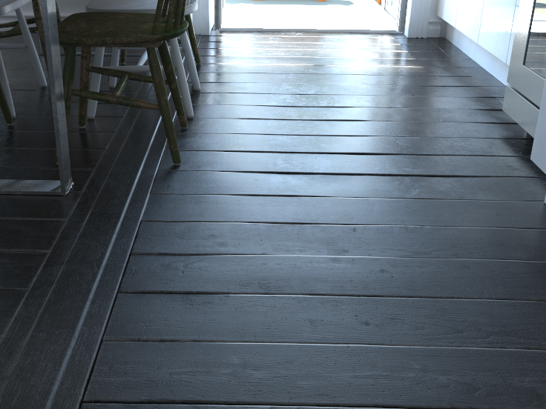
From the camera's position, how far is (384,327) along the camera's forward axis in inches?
57.3

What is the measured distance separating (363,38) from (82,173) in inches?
95.7

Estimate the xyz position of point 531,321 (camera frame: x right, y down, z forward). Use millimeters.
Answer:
(564, 254, 1496)

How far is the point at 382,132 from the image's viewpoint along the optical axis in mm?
2530

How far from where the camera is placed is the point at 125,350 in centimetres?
136

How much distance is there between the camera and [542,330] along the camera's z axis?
4.83 feet

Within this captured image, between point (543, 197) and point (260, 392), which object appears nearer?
point (260, 392)

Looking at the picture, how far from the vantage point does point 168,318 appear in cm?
145

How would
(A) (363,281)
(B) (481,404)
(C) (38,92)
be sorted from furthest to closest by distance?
(C) (38,92) > (A) (363,281) > (B) (481,404)

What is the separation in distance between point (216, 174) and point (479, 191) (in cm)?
83

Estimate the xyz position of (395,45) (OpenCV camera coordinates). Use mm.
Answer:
(730, -952, 3878)

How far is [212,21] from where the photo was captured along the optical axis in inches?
166

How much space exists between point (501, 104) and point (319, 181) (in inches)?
47.4

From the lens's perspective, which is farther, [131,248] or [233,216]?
[233,216]

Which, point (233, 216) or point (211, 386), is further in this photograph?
point (233, 216)

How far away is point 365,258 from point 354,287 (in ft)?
0.45

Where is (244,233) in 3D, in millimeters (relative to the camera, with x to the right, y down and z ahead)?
(-79, 79, 1797)

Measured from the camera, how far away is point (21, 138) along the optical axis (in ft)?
7.78

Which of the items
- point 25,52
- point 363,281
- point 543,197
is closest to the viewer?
point 363,281

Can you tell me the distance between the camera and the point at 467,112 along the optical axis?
9.09ft

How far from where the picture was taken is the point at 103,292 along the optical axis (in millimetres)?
1526

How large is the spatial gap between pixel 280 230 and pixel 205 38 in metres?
2.43

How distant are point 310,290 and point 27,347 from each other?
2.09 ft
